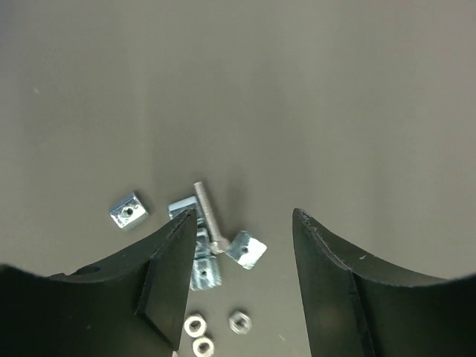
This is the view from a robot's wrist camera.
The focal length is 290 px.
The side offset from the fingertips to the silver screw seen at 220,243 works out to 15 millimeters to the left.
The lateral correction needed for the little square silver nut seen at 129,212 is to the left.
Along where the gripper points, the separation between its tips and the silver screw seen at 220,243 is 11 millimeters.
